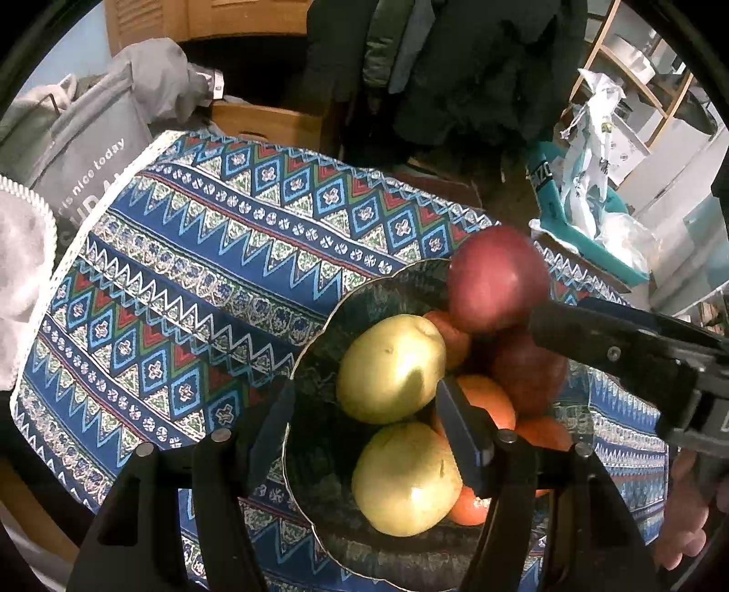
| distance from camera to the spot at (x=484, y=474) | 63 millimeters |
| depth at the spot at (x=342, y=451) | 186 millimeters |
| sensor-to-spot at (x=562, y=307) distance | 83 millimeters |
